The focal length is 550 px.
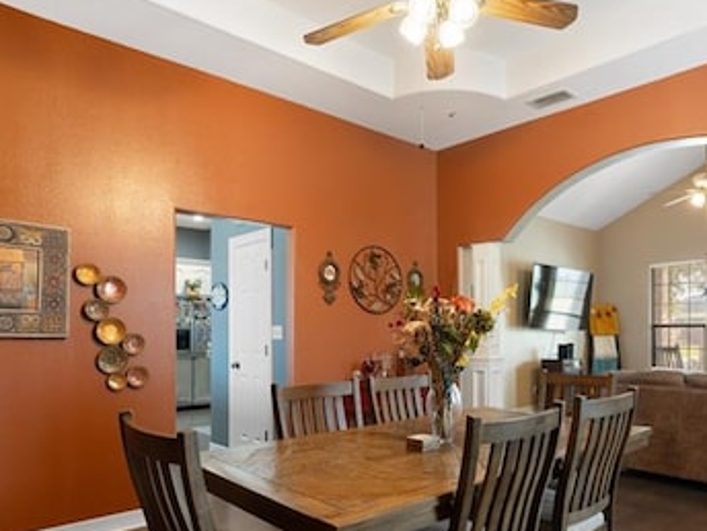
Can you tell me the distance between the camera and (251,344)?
5.17m

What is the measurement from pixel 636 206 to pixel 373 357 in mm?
5989

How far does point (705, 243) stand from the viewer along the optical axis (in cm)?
773

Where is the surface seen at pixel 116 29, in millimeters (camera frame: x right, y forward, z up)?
(-1421, 3775, 1418)

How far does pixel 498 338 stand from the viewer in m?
5.36

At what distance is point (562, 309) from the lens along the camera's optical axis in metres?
7.68

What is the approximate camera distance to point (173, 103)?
411 cm

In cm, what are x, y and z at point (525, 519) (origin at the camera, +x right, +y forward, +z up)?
(62, 182, -92)

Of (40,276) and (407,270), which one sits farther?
(407,270)

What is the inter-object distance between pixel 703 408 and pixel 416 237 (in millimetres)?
2958

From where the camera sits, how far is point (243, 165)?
439 cm

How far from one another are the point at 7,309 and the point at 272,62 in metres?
2.27

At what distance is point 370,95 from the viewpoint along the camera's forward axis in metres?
4.49

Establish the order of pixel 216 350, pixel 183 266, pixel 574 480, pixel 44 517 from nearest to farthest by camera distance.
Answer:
pixel 574 480 → pixel 44 517 → pixel 216 350 → pixel 183 266

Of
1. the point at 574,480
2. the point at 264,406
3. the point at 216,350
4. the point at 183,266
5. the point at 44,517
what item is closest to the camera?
the point at 574,480

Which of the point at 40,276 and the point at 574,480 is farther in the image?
the point at 40,276

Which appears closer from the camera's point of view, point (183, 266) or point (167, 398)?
point (167, 398)

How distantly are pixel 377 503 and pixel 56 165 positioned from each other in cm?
305

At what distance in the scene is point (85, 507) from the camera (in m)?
3.48

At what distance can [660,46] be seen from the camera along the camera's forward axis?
346 cm

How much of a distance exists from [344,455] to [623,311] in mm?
7811

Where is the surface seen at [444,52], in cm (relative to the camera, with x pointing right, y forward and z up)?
(49, 287, 106)

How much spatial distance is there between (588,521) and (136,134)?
359cm
